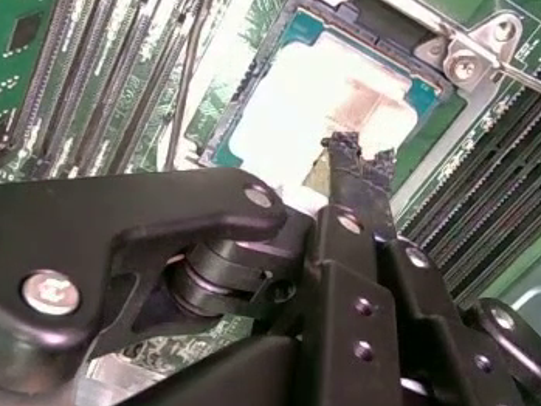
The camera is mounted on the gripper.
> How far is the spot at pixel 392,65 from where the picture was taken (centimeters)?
16.5 centimeters
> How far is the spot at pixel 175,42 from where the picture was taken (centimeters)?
16.8 centimeters
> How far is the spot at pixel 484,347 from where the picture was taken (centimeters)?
9.7 centimeters
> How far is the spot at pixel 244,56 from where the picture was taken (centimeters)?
16.9 centimeters
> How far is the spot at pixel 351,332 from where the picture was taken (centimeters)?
8.4 centimeters
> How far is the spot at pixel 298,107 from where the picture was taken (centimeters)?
16.9 centimeters
